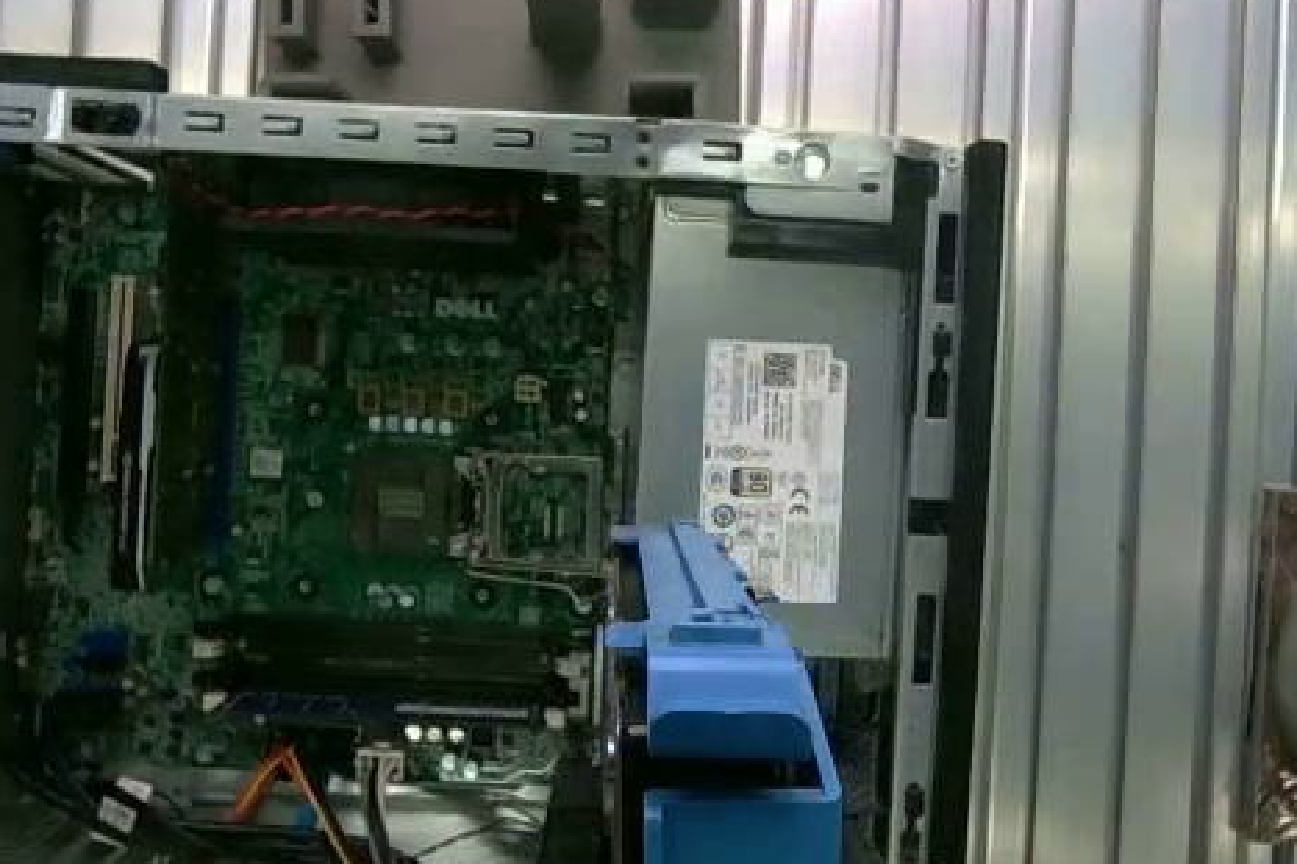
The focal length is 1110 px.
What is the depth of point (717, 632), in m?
0.142
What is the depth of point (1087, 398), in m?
0.498
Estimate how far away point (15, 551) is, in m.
0.454
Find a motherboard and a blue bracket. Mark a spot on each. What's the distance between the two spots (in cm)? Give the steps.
Motherboard: at (331, 451), depth: about 46.8 cm
Blue bracket: at (737, 859), depth: about 11.7 cm
Gap across the image: about 14.0 cm
Depth gap = 46.8 - 11.7 = 35.1 cm
Total distance = sqrt(gap across the image^2 + depth gap^2) = sqrt(14.0^2 + 35.1^2) = 37.8 cm
